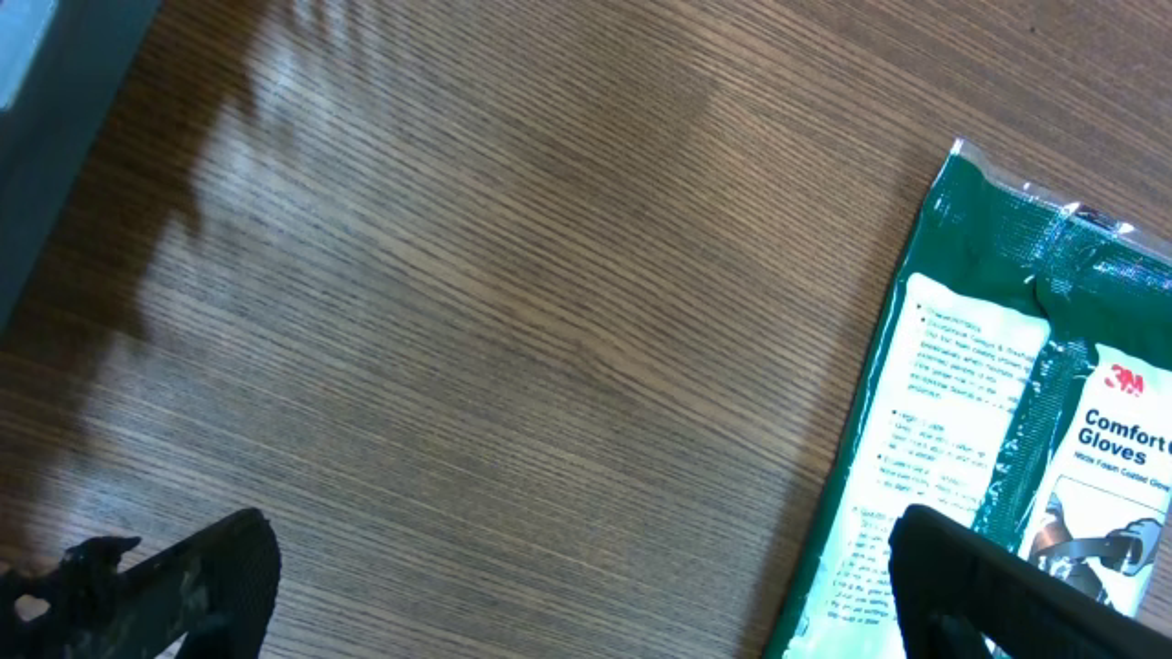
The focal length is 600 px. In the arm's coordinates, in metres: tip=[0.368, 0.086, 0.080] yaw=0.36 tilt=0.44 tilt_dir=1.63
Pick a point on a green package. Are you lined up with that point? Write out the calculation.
Green package: at (1008, 431)
Going straight down, the gripper lands at: (543, 425)
Offset right in the picture ≈ 0.159 m
Offset up in the picture ≈ -0.004 m
Picture right, in the arm's axes = (cos(yaw), sin(yaw)) = (cos(0.36), sin(0.36)) = (0.936, 0.352)
Picture up, in the arm's axes = (-sin(yaw), cos(yaw)) = (-0.352, 0.936)
Move = offset right × picture right + offset up × picture up = 0.159 × (0.936, 0.352) + (-0.004) × (-0.352, 0.936) = (0.150, 0.052) m
Target = tip + move = (0.368, 0.086) + (0.150, 0.052) = (0.518, 0.138) m
Distance to move = √(0.150² + 0.052²) = 0.159 m
Lined up (within 0.02 m)? 0.159 ≥ 0.02, so no
